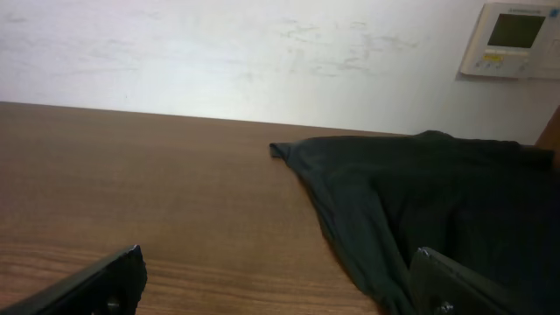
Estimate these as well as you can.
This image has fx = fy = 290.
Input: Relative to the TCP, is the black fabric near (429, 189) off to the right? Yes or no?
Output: Yes
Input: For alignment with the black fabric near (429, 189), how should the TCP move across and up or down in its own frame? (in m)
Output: 0.217 m right / 0.142 m down
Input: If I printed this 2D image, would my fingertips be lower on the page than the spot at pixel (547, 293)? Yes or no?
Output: No
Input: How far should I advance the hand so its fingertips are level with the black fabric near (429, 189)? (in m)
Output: Approx. 0.282 m
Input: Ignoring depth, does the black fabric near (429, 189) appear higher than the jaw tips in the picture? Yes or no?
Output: Yes
